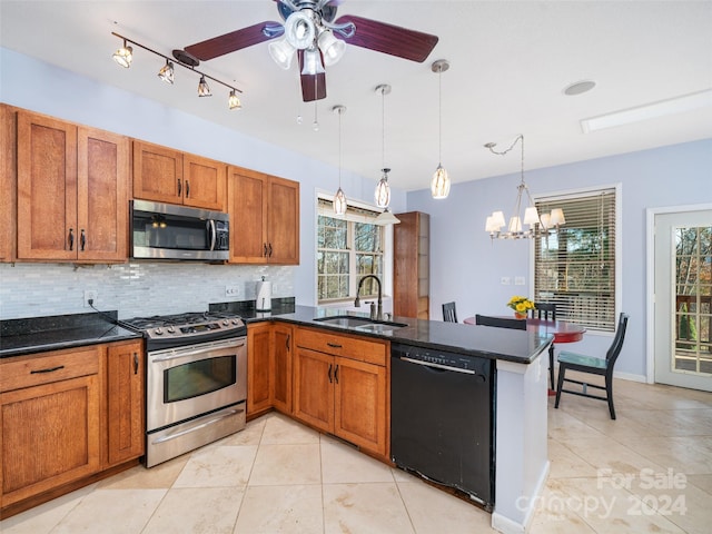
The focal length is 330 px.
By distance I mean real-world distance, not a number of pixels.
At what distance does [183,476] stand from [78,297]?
1.48 meters

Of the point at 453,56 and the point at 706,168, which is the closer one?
the point at 453,56

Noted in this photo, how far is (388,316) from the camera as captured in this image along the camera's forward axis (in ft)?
9.53

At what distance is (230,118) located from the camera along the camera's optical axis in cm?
317

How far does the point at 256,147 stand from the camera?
12.0 ft

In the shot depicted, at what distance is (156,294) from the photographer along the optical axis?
112 inches

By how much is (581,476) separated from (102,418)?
3.07 meters

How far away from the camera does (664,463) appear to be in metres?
2.31

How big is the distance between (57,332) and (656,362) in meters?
5.90

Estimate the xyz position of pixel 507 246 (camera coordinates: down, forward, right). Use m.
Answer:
(-0.31, 4.93, 2.27)

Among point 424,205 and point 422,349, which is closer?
point 422,349

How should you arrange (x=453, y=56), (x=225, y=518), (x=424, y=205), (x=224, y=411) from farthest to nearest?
(x=424, y=205)
(x=224, y=411)
(x=453, y=56)
(x=225, y=518)

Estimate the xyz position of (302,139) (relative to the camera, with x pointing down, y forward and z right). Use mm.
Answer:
(-1411, 3654, -598)

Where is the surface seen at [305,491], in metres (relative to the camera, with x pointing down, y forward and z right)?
(1.37, 2.02, -0.31)

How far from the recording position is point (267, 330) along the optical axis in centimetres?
301

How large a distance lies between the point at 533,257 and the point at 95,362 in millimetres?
5007

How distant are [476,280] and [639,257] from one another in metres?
1.99

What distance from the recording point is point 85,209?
2.21m

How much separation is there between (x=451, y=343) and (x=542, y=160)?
3.60m

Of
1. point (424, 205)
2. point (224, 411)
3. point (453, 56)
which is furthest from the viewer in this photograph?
point (424, 205)

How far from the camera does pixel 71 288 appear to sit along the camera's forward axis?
239cm

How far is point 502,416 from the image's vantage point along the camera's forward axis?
169 cm

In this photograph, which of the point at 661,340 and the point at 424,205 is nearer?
the point at 661,340
